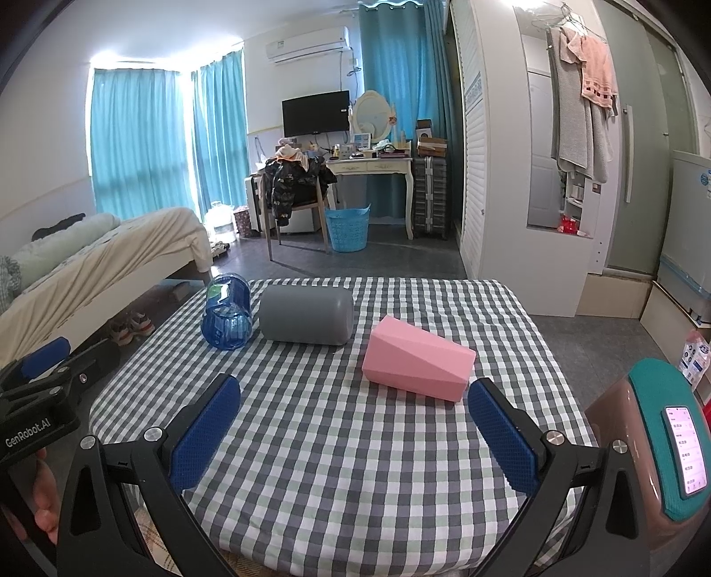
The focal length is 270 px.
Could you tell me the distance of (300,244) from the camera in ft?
7.74

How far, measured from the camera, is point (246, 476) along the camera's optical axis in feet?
0.58

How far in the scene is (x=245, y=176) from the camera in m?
2.98

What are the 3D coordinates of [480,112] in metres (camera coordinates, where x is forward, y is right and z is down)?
(1.011, 0.608, -0.908)

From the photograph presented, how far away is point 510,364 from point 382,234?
227.9 centimetres

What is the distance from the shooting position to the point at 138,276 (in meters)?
1.12

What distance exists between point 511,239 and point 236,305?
1.15 metres

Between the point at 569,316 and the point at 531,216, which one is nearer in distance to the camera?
the point at 531,216

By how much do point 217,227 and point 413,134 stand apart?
222.7 centimetres

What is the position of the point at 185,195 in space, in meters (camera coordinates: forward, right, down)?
(2.949, -2.255, -1.364)

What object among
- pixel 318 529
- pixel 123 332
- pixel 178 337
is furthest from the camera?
pixel 123 332

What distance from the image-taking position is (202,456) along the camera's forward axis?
6.6cm

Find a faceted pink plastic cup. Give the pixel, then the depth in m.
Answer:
(417, 363), 0.228 m

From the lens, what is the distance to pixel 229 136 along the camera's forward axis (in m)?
2.75

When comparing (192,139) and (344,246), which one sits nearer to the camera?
(344,246)

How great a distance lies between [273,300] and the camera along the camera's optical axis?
1.036 feet

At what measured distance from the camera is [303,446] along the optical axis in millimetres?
208

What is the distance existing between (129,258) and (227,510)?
4.748 ft
